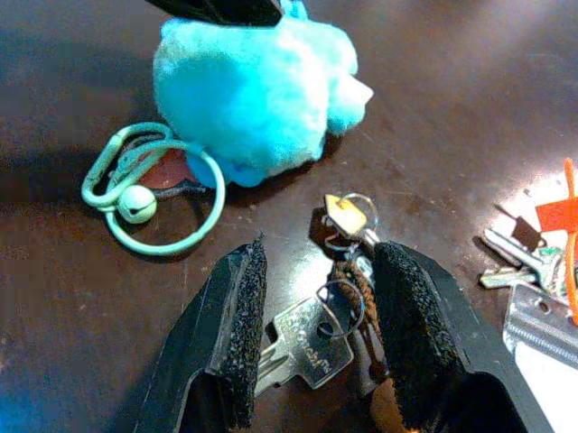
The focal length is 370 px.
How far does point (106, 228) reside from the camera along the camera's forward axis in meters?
0.130

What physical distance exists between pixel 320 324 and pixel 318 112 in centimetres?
7.6

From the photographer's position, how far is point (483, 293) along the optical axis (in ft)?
0.482

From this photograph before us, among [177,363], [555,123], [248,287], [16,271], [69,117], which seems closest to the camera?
[177,363]

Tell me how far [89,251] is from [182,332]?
68 millimetres

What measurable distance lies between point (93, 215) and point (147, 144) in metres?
0.032

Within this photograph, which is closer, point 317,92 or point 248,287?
point 248,287

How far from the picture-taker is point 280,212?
0.488 feet

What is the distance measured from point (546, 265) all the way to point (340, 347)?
0.100 meters

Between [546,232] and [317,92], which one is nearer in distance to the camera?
[317,92]

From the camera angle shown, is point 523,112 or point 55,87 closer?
point 55,87

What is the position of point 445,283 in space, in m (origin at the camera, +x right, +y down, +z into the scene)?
(0.036, 0.016, 0.084)

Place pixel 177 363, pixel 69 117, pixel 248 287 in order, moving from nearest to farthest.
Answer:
pixel 177 363
pixel 248 287
pixel 69 117

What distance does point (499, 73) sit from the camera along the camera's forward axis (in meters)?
0.238

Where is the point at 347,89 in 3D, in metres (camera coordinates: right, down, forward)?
(0.025, -0.051, 0.155)

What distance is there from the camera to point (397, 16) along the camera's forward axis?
248 millimetres

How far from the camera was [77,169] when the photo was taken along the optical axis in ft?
0.456

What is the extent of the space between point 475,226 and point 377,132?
65mm

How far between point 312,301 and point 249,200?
1.88 inches

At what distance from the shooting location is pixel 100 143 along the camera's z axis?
0.147 meters

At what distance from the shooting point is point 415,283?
0.085 meters

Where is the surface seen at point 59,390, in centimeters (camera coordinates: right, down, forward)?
(-6.3, 4.9, 10.2)

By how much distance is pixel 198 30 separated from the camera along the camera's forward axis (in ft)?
0.422
